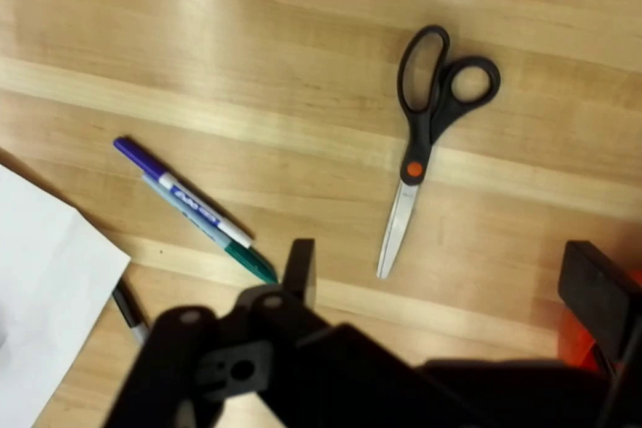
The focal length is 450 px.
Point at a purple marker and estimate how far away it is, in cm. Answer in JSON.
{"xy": [125, 146], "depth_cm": 36.0}
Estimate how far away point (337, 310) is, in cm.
39.8
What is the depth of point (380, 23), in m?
0.318
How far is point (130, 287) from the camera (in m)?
0.411
